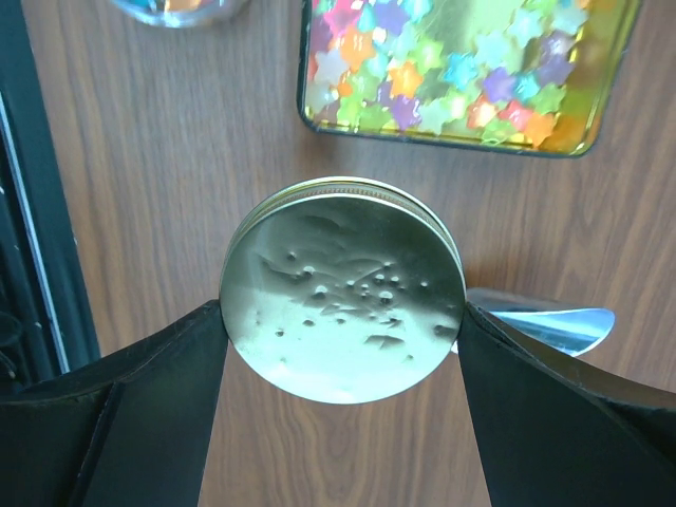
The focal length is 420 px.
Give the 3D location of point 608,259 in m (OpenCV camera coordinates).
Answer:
(0.214, -0.001, 0.335)

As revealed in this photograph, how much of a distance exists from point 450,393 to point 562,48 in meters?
0.28

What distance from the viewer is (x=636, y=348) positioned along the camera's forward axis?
0.38 metres

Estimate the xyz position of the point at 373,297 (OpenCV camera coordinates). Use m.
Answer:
(0.009, 0.012, 0.137)

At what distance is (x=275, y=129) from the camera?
10.46 inches

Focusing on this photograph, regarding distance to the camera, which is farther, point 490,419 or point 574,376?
point 490,419

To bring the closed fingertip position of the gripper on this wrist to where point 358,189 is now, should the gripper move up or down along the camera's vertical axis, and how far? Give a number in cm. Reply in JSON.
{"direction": "up", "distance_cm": 4.0}

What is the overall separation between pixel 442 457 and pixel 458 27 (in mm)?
368

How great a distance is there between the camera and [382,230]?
128 mm

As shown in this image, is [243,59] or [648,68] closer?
[243,59]

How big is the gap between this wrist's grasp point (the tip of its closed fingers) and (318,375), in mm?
25

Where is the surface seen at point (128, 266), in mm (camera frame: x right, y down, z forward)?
(-153, 5, 291)

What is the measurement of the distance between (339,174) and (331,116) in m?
0.04

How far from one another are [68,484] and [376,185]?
10.6 centimetres

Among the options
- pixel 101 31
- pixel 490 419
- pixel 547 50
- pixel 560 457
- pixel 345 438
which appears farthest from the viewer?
pixel 345 438

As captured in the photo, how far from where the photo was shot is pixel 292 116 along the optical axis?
0.867 ft

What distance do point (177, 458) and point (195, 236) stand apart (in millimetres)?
206

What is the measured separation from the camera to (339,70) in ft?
0.79

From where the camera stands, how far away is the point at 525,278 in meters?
0.33

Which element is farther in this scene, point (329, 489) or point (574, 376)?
point (329, 489)

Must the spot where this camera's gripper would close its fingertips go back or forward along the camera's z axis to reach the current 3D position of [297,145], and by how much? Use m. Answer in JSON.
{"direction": "forward", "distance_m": 0.122}

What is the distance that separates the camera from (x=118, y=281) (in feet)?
0.96

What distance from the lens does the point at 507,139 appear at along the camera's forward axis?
0.898 ft

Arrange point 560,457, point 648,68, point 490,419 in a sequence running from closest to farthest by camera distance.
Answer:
point 560,457, point 490,419, point 648,68

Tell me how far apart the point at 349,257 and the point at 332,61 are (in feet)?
0.51

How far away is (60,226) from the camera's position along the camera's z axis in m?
0.29

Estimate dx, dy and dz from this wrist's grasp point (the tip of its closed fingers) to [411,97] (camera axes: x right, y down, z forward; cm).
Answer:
(4.2, -11.9, 10.8)
